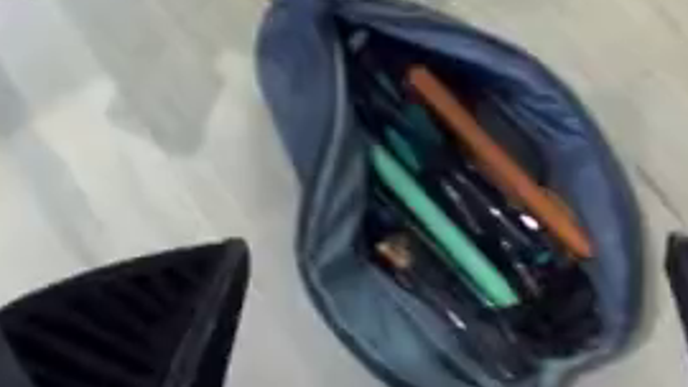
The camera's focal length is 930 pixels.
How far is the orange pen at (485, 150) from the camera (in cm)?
41.3
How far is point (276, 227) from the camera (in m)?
0.46
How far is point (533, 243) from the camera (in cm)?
40.7
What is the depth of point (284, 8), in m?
0.43
